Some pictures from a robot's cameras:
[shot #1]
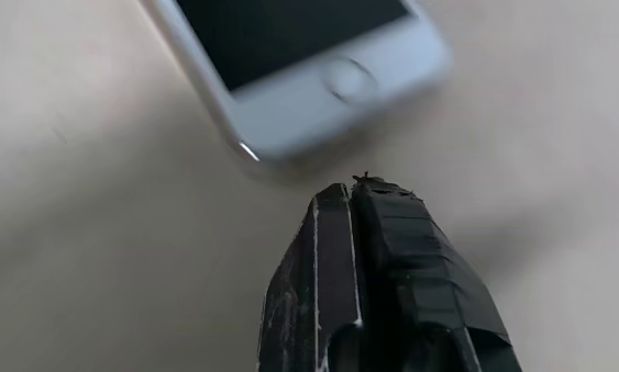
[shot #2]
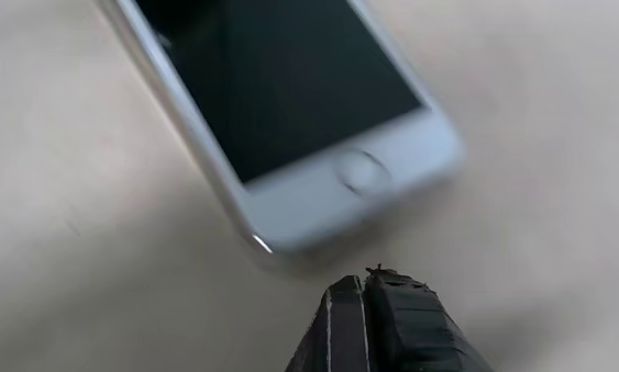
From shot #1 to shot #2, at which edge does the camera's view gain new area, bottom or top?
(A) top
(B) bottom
(A)
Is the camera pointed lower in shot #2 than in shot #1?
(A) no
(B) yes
(A)
